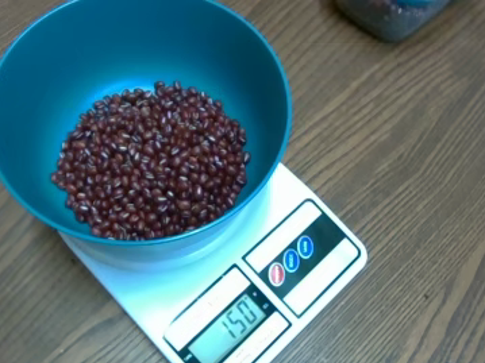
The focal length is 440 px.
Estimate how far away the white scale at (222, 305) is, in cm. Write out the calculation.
Actual span: about 15.1 cm
Edge pixels: (140, 324), (300, 182)
Span in pixels = sqrt((300 - 140)^2 + (324 - 182)^2) = 214 px
Depth = focal length * actual span / span in pixels = 440 * 15.1 / 214 = 31.0 cm
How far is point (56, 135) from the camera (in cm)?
28.7
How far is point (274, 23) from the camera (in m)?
0.397
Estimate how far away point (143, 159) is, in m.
0.277
